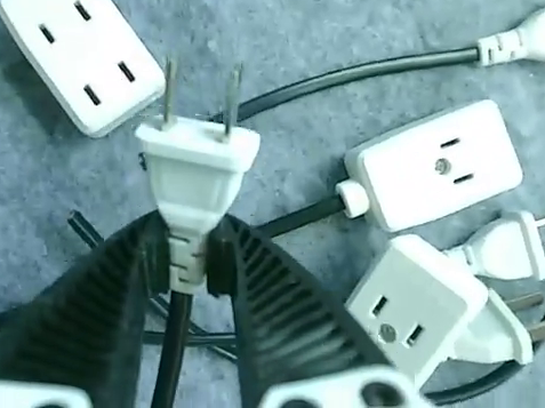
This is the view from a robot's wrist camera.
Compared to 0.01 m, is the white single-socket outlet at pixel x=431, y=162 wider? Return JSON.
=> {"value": true}
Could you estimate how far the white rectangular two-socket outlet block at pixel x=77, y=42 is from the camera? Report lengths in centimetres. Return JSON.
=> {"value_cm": 15.3}
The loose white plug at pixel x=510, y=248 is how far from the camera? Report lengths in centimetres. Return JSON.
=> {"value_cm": 17.6}
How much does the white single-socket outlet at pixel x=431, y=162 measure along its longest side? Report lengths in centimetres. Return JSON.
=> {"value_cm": 5.0}
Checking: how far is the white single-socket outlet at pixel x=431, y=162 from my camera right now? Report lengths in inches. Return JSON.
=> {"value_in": 6.5}
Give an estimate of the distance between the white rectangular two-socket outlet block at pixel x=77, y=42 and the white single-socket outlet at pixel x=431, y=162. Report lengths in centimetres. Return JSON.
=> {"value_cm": 11.6}
